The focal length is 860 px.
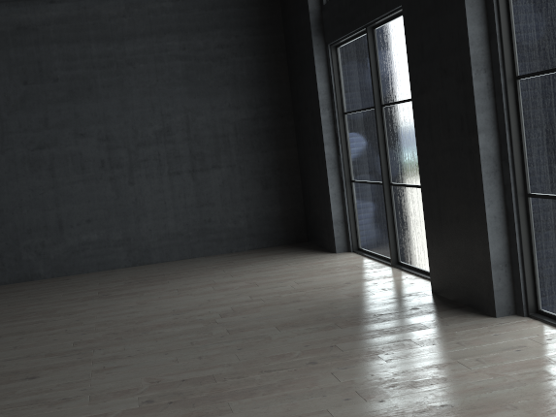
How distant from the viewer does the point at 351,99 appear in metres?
10.5

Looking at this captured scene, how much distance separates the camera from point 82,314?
29.1ft

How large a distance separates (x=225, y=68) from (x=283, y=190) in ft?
6.43

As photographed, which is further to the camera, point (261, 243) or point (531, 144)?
point (261, 243)

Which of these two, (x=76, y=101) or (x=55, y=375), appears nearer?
(x=55, y=375)

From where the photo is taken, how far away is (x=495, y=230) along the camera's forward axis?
254 inches

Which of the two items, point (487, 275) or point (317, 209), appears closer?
point (487, 275)

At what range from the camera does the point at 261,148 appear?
41.2 ft

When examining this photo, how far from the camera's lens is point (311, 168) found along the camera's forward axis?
11.9 metres

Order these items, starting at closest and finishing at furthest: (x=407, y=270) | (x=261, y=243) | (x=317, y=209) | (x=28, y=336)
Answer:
(x=28, y=336), (x=407, y=270), (x=317, y=209), (x=261, y=243)

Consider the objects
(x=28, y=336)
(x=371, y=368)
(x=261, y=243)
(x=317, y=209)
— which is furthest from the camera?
(x=261, y=243)

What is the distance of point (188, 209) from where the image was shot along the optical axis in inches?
488

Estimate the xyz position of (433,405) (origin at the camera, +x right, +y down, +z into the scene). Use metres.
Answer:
(0.84, 1.07, 4.65)

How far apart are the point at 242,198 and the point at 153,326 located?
16.2 feet

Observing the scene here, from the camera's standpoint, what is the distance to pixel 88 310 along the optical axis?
9056 mm

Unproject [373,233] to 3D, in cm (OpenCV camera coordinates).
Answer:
(115, 30, 1038)

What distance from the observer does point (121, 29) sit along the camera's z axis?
12093mm

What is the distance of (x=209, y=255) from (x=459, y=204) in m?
6.14

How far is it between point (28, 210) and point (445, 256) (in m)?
6.73

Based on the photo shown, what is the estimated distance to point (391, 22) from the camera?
8759mm

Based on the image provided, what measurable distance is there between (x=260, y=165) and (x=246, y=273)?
2.66m

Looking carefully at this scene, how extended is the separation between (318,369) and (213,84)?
7388 millimetres

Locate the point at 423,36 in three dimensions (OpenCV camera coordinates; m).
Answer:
(1.23, -1.46, 7.21)
